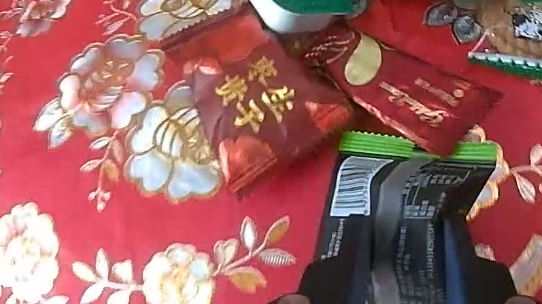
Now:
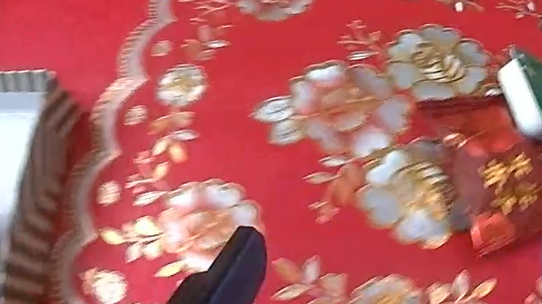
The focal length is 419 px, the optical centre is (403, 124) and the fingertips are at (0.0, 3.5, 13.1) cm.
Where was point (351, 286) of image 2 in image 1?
[138, 270]
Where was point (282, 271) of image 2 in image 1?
[81, 273]
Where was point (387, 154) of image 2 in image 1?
[145, 115]
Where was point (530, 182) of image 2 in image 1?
[281, 85]
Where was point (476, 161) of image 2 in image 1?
[212, 82]
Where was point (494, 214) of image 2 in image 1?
[240, 136]
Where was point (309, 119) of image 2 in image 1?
[76, 110]
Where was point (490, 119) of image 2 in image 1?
[228, 31]
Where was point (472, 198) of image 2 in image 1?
[217, 125]
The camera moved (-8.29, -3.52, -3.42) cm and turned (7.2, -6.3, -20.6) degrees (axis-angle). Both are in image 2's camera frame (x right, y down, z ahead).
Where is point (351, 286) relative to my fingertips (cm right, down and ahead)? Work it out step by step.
Same point in image 1: (138, 270)
Lens distortion: too large to triangulate
Estimated depth ≈ 17.4 cm
Right of the camera ≈ -2.3 cm
Down from the camera ≈ 7.2 cm
From the fingertips = (right, down, depth) - fingertips = (-2.3, 7.2, 17.4) - (0.0, 3.5, 13.1) = (-2.3, 3.7, 4.3) cm
Between the fingers? no
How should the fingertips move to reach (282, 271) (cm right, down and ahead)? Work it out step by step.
Same point in image 1: (81, 273)
Lens distortion: too large to triangulate
Estimated depth ≈ 17.1 cm
Right of the camera ≈ -5.3 cm
Down from the camera ≈ 6.5 cm
From the fingertips = (right, down, depth) - fingertips = (-5.3, 6.5, 17.1) - (0.0, 3.5, 13.1) = (-5.3, 3.0, 4.0) cm
Between the fingers? no
